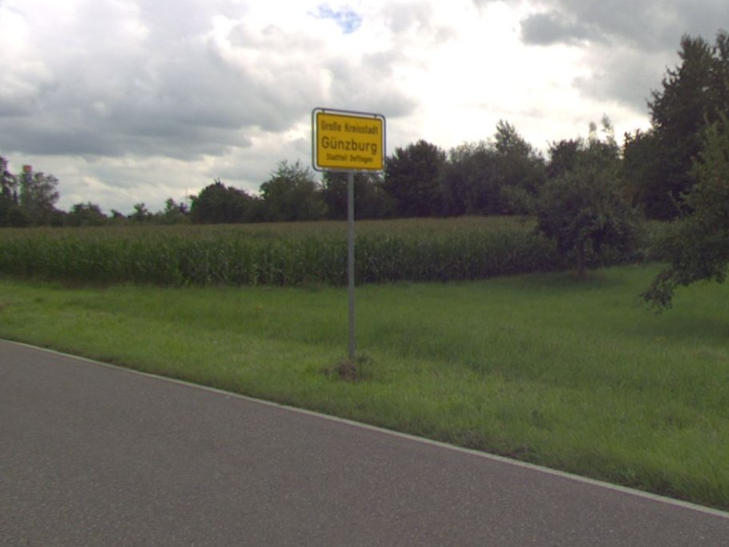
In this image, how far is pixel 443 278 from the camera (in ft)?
104

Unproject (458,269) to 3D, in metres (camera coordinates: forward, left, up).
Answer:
(32.78, -3.89, 0.14)

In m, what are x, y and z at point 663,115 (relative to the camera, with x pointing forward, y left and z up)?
(51.97, -20.49, 10.52)

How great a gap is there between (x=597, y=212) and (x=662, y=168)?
76.0 feet

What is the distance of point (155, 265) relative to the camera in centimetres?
2713

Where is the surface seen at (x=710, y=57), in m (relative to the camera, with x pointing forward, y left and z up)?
(50.57, -23.35, 14.21)

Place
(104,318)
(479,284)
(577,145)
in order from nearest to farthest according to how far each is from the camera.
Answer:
(104,318)
(479,284)
(577,145)

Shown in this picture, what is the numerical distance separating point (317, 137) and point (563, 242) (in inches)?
998

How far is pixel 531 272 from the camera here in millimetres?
34464

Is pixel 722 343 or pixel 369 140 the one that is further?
pixel 722 343

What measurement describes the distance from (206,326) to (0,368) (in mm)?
4691

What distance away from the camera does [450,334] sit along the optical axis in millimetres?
12304

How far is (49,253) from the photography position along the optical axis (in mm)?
32973

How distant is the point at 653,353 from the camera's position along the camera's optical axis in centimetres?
1155

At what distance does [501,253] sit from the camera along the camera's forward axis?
3342cm

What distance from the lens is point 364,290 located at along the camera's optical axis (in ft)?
92.2

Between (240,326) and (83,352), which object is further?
(240,326)

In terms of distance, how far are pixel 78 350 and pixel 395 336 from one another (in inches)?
170

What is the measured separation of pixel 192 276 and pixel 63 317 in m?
9.12

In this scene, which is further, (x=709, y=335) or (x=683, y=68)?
(x=683, y=68)

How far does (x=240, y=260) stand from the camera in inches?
1082

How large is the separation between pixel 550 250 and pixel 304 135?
25778mm

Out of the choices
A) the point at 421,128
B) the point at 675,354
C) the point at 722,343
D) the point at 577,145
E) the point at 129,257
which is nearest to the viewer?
the point at 421,128
